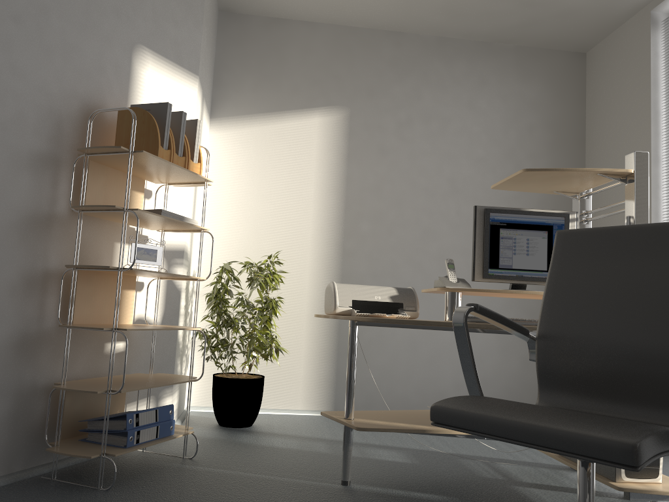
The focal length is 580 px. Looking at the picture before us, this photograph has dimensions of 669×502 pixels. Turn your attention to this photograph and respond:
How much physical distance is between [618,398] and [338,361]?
9.32 ft

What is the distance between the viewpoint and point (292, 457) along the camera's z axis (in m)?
2.96

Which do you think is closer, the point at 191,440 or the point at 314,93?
the point at 191,440

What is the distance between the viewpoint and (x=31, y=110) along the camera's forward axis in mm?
2402

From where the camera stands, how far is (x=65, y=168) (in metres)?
2.58

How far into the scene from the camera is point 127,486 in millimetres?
2341

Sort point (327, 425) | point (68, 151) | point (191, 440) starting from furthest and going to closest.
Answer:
point (327, 425)
point (191, 440)
point (68, 151)

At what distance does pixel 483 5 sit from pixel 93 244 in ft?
10.3

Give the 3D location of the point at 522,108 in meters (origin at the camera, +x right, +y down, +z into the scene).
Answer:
(1.51, -1.15, 4.67)

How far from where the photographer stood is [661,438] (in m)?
1.13

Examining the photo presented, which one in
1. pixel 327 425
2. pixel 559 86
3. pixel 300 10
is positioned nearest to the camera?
pixel 327 425

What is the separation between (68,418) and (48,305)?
1.65 feet

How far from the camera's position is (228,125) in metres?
4.36

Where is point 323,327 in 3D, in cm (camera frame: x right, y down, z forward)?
(-8, 56, 430)

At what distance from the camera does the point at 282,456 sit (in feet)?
9.71

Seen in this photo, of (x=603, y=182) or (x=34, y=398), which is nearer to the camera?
(x=34, y=398)

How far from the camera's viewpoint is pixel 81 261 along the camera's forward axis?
8.79 ft

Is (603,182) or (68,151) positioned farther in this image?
(603,182)

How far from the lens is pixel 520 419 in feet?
4.09

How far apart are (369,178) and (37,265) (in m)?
2.59

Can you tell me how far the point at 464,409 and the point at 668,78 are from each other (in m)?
3.53

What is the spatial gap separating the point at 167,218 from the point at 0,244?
660 millimetres

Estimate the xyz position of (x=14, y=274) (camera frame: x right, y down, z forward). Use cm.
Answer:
(-129, 9, 234)
